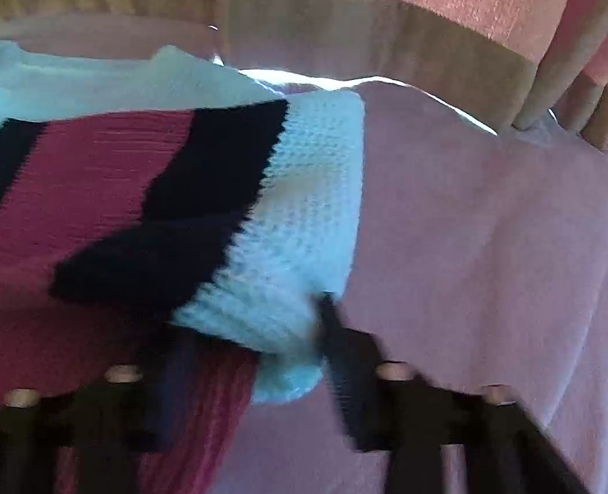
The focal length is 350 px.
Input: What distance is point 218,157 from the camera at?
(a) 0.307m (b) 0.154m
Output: b
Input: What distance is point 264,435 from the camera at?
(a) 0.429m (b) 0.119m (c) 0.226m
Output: b
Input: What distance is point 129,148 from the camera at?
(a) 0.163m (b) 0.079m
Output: a
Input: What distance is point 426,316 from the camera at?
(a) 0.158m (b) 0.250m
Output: a
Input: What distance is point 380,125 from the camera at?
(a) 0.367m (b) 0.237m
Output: b
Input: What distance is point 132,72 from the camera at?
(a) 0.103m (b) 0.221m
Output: b
